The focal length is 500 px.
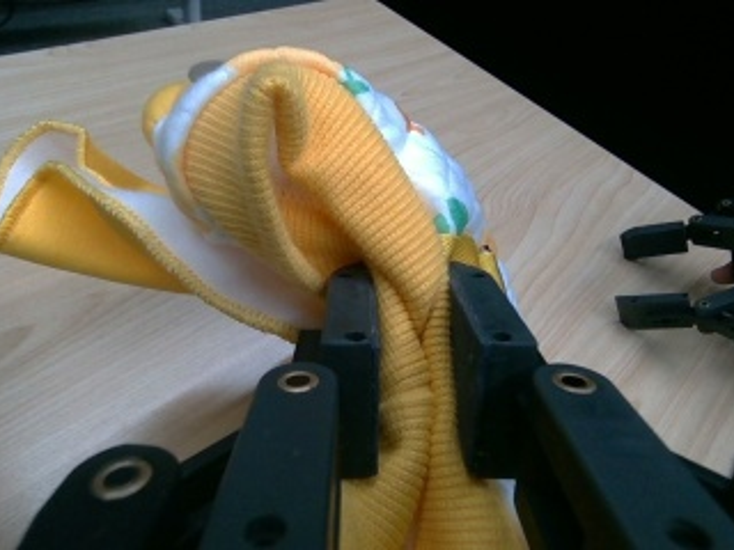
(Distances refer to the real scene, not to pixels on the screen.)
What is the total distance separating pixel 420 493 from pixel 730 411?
0.30 m

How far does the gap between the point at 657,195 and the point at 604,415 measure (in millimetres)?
442

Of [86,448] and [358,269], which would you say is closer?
[358,269]

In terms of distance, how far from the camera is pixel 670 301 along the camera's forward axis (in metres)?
0.29

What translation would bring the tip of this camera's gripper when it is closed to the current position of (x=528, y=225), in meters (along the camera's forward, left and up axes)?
(0.253, -0.111, 0.044)

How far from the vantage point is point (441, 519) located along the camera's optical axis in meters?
0.08

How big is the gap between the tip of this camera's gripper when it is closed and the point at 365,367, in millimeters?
40

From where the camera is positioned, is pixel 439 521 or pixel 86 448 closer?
pixel 439 521

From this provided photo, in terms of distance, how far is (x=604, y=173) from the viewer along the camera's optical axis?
439 millimetres

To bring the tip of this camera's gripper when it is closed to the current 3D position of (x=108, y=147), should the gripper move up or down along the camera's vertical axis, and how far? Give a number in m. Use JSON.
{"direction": "up", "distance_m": 0.091}

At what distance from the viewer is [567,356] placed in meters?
0.30

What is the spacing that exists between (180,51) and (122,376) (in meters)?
0.30

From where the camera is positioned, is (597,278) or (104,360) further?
(597,278)

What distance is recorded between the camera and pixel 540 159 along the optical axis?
16.86 inches

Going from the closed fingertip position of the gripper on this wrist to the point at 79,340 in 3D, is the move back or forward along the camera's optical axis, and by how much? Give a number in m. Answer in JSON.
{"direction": "forward", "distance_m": 0.121}

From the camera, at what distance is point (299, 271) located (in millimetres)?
99

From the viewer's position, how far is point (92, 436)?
209mm

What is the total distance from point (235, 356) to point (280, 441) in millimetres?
200

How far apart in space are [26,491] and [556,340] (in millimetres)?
275

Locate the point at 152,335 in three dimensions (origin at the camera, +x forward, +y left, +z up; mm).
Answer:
(245, 107, -30)

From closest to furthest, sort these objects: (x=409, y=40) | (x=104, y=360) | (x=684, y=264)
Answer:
(x=104, y=360) → (x=684, y=264) → (x=409, y=40)

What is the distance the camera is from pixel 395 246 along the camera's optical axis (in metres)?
0.10

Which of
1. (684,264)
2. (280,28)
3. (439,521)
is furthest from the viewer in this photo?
(280,28)

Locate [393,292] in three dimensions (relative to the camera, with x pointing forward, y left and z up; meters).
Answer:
(0.098, -0.005, -0.003)

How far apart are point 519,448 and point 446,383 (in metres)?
0.02

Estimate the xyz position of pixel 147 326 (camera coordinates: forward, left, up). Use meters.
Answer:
(0.248, 0.110, -0.026)

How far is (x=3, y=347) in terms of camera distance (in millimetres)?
224
